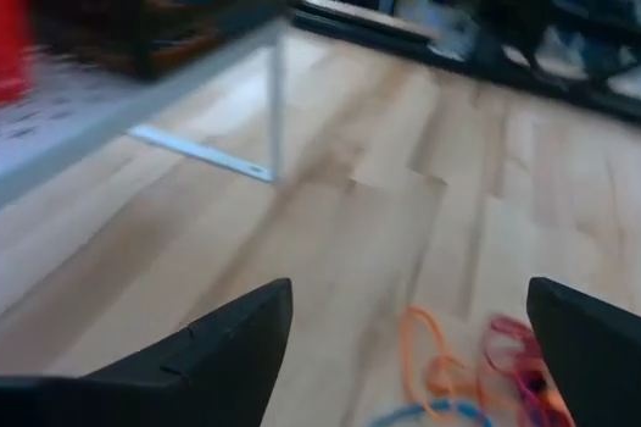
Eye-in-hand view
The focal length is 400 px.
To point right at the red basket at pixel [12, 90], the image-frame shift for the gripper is up.
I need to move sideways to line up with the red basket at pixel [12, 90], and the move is 6.1 inches to the left.
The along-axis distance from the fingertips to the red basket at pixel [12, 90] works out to 2.6 inches.
